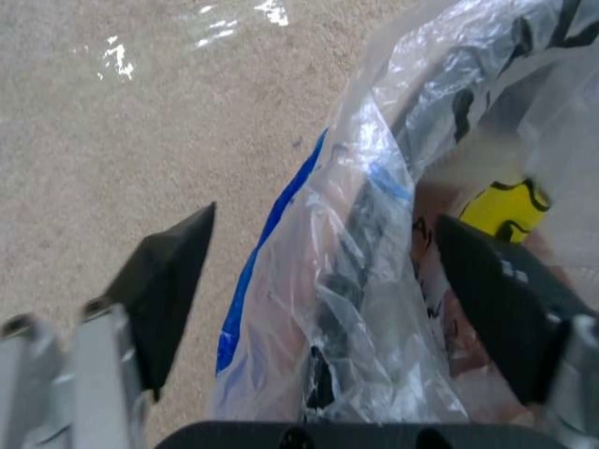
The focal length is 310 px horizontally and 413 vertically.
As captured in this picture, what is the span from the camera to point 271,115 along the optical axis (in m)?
0.34

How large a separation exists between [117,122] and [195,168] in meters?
0.09

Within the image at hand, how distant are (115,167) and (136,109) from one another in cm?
5.1

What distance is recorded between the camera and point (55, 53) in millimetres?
313

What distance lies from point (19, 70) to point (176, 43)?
6.03 inches

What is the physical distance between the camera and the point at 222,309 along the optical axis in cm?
30.7

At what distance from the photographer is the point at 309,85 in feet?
1.17

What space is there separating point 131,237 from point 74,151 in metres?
0.09

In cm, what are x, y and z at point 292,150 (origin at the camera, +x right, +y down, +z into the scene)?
(-0.7, -6.2, 34.2)

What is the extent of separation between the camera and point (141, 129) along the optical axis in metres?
0.32

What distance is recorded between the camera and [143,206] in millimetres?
306

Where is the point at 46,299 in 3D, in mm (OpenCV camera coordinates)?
(-238, 53, 284)

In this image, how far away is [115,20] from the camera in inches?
12.92

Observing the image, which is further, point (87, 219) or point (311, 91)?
point (311, 91)

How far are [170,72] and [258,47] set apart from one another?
0.10 m

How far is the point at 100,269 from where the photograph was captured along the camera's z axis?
0.966 ft

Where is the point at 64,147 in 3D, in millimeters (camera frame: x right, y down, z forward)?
(-234, -58, 301)

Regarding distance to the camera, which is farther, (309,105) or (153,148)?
(309,105)

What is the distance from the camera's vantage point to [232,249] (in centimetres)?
31.5

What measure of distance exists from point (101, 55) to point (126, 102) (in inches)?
1.88
